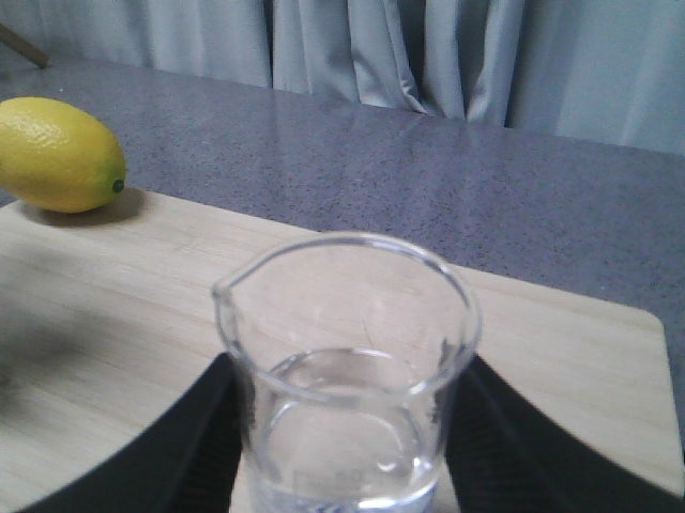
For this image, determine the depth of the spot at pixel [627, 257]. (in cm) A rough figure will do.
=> 34 cm.
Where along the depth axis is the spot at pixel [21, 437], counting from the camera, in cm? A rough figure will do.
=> 18 cm.
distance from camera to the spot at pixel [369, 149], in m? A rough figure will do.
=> 0.50 m.
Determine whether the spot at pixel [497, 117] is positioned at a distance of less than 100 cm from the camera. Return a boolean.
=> True
